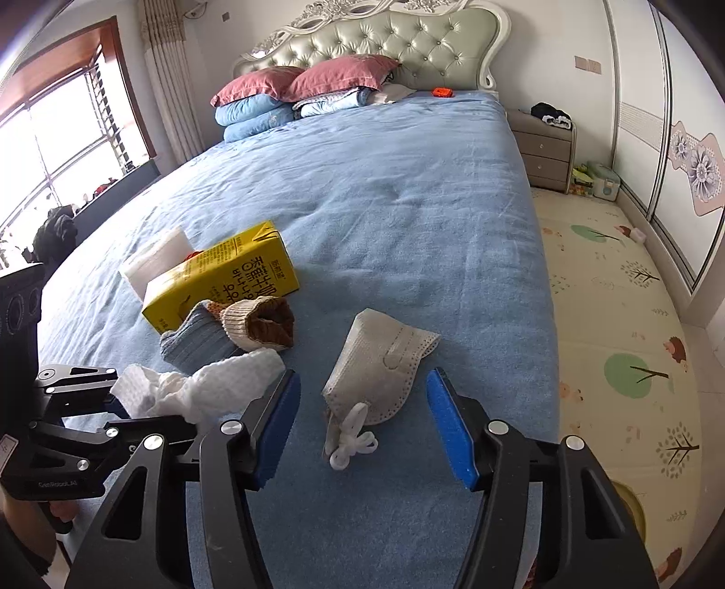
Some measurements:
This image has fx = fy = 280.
Checking: how far is pixel (302, 254) from my camera right now?
Answer: ~25.2 centimetres.
Estimate the distance between the camera and pixel (149, 311).
Answer: ~16.0 centimetres.
Say the depth of pixel (352, 417).
Answer: ~11.1 centimetres.
